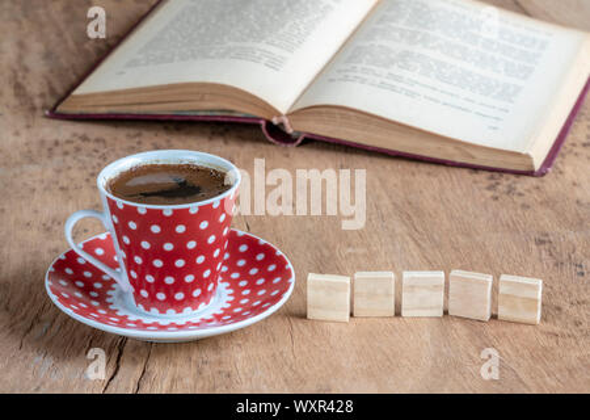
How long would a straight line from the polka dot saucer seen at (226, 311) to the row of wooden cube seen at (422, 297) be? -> 9.1 cm
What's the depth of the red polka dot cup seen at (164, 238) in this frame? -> 57.5 cm
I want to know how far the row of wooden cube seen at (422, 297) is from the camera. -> 60.8 cm
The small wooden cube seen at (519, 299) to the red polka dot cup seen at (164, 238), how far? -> 16.5 cm
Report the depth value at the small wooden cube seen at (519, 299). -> 60.5 cm
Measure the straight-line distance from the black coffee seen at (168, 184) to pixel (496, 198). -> 22.2 cm
